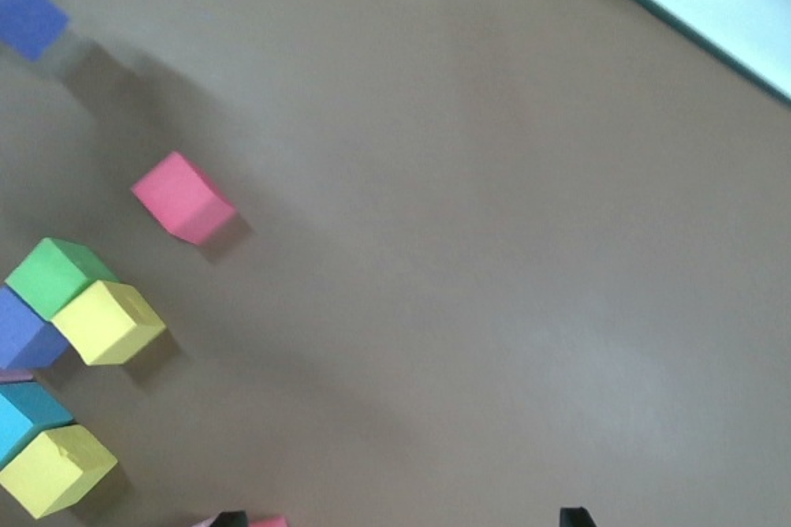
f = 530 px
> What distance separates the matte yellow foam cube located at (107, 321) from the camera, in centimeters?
It's roughly 51.6 cm from the lens.
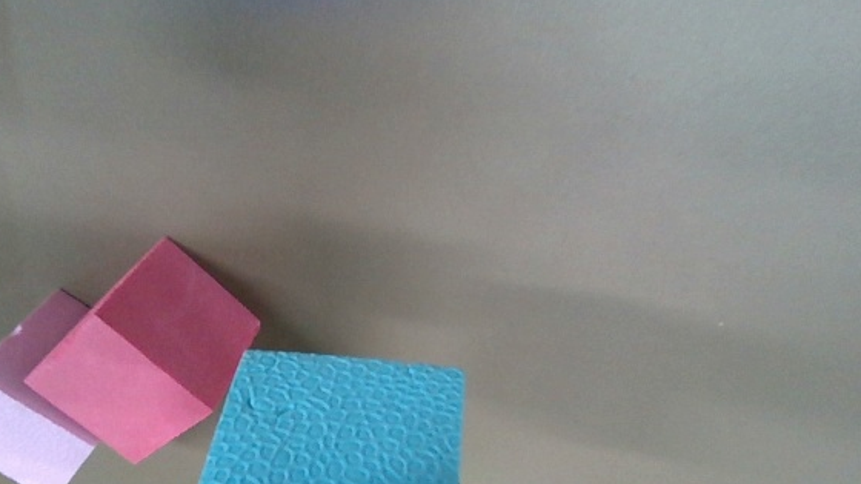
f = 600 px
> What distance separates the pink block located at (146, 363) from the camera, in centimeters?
It's roughly 22.4 cm from the lens.
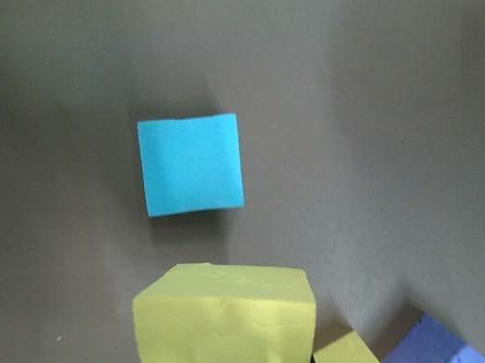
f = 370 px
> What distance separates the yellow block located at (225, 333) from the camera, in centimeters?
It's roughly 12.7 cm from the lens.
